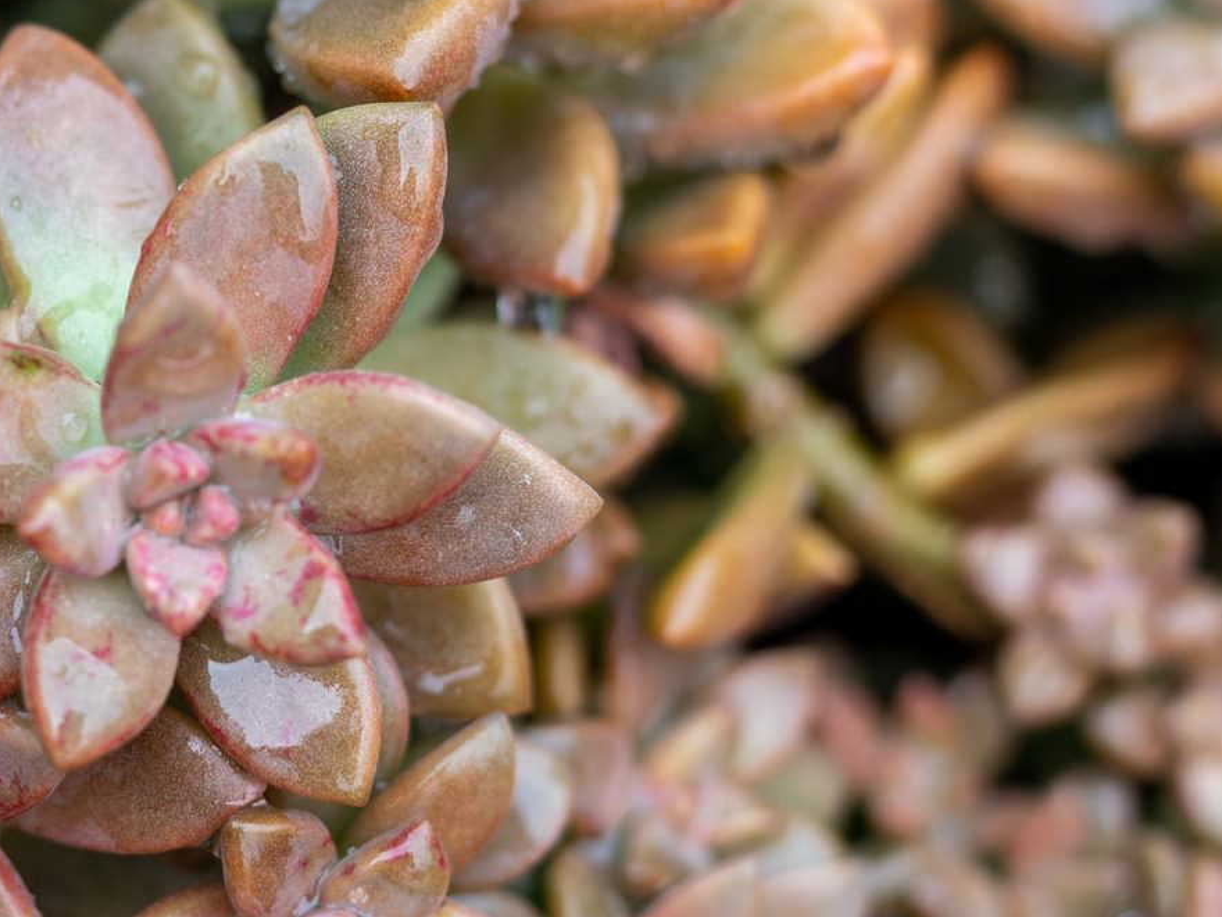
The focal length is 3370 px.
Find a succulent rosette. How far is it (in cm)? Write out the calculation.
Pixel: (164, 431)
Opposite edges: (35, 31), (277, 785)
Span in the image = sqrt((277 - 35)**2 + (785 - 31)**2) = 792 px
Physical span ~ 5.4 cm
Depth = focal length * physical span / span in the image = 3370 * 5.4 / 792 = 23.0 cm
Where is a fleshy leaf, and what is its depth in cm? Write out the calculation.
Pixel: (67, 186)
Opposite edges: (38, 28), (97, 375)
Span in the image = sqrt((97 - 38)**2 + (375 - 28)**2) = 352 px
Physical span ~ 2.5 cm
Depth = focal length * physical span / span in the image = 3370 * 2.5 / 352 = 23.9 cm
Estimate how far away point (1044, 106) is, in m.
0.306
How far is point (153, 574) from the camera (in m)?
0.222
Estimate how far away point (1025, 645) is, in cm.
29.0
